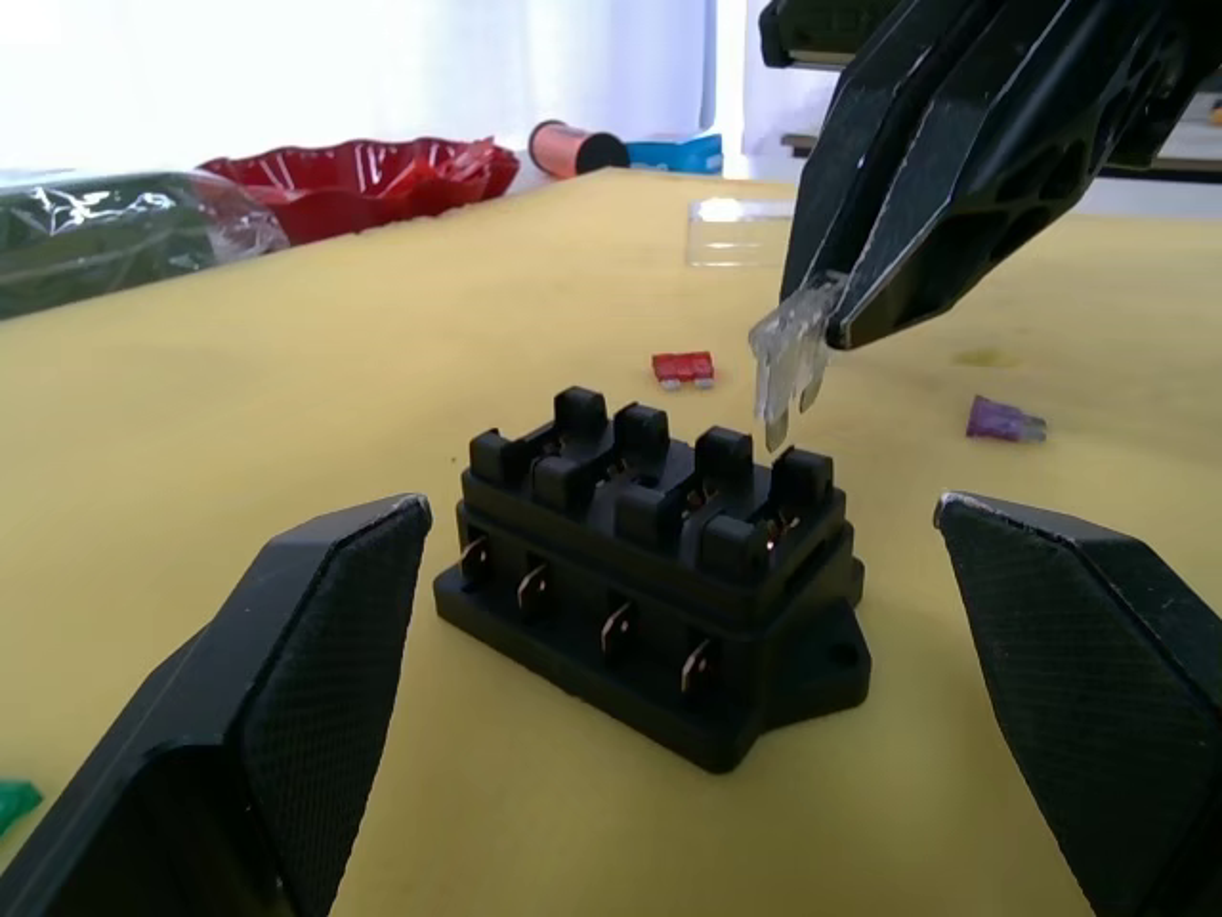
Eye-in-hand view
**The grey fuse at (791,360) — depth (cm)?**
Around 9.9 centimeters.

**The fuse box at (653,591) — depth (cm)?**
Around 11.9 centimeters.

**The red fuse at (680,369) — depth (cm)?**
Around 23.6 centimeters.

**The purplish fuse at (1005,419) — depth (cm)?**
Around 20.4 centimeters.

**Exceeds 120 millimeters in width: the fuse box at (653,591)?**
No

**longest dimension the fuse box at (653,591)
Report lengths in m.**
Probably 0.075 meters.

